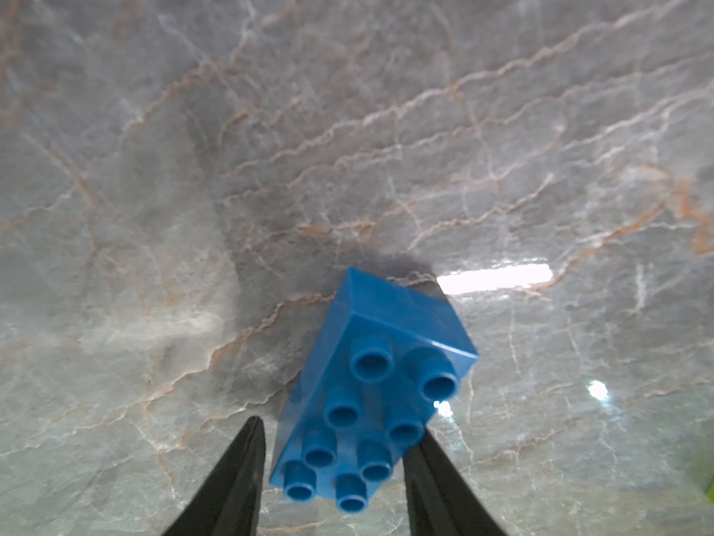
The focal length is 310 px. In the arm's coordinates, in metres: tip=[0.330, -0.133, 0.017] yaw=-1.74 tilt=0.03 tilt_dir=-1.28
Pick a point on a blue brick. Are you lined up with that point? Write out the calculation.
Blue brick: pixel (387, 352)
Spot straight below the gripper: (329, 437)
Error right in the image ≈ 0.012 m
Error up in the image ≈ 0.045 m
Image right, in the arm's axes = (cos(yaw), sin(yaw)) = (cos(-1.74), sin(-1.74)) = (-0.168, -0.986)
Image up, in the arm's axes = (-sin(yaw), cos(yaw)) = (0.986, -0.168)
Move = error right * image right + error up * image up = 0.012 * (-0.168, -0.986) + 0.045 * (0.986, -0.168) = (0.042, -0.019) m
Goal = tip + move = (0.330, -0.133) + (0.042, -0.019) = (0.372, -0.152) m
Length of the move = sqrt(0.042^2 + (-0.019)^2) = 0.046 m
Lined up (within 0.02 m)? 0.046 >= 0.02, so no
